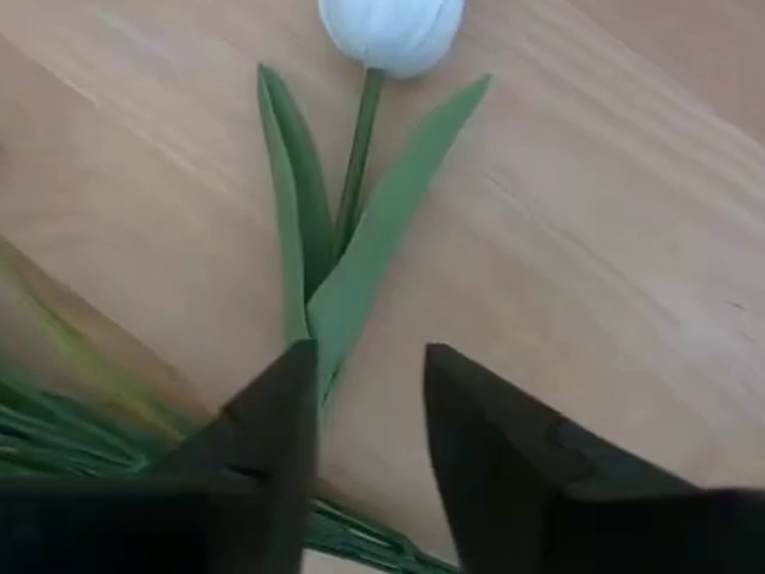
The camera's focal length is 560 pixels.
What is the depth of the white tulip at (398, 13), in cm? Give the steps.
Physical span: about 3.4 cm
Edge pixels: (319, 13), (463, 13)
Apparent span = 463 - 319 = 144 px
Depth = focal length * physical span / apparent span = 560 * 3.4 / 144 = 13.2 cm
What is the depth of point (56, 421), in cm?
15.5
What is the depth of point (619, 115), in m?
0.144
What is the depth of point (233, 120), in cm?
15.6
